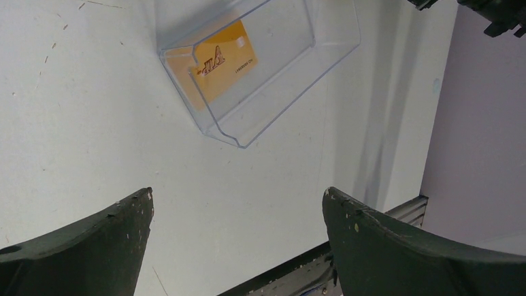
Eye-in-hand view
Q: Can you tell me the distance from the gripper's fingers to the orange card seen at <221, 58>?
A: 16.9cm.
